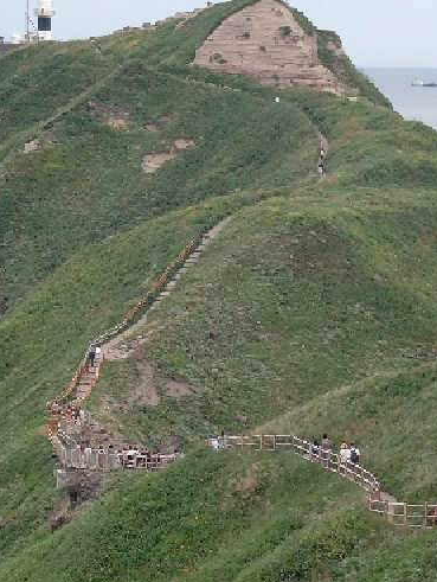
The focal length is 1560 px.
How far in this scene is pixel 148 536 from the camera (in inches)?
1734

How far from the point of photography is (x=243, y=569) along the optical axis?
1524 inches

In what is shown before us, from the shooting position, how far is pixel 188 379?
6275 centimetres

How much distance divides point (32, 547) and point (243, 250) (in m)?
28.2

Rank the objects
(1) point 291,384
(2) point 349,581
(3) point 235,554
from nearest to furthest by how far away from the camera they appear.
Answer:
(2) point 349,581
(3) point 235,554
(1) point 291,384

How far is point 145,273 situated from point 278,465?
3396 cm

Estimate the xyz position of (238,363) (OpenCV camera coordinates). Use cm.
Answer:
(84, 300, 6476)

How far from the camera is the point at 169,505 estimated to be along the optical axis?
149 feet

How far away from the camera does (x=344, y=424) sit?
49.2 m

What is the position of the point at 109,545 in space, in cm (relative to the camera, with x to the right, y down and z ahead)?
(-312, 728, 4411)

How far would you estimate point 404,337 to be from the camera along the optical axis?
230 feet

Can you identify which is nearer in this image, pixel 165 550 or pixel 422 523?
pixel 422 523

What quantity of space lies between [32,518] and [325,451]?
481 inches

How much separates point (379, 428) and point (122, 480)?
870cm

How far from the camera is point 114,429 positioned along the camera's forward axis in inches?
2251

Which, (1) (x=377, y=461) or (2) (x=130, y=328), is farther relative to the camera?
(2) (x=130, y=328)

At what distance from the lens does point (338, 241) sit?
74.8 m

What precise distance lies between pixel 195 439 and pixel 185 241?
22.9 meters

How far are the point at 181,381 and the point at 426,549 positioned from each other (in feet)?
98.0

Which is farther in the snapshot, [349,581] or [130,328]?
[130,328]

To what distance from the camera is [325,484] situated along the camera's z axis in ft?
141

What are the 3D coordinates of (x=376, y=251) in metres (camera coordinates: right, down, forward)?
(7.60, -1.87, 75.72)

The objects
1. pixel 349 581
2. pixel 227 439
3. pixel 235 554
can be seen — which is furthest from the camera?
pixel 227 439
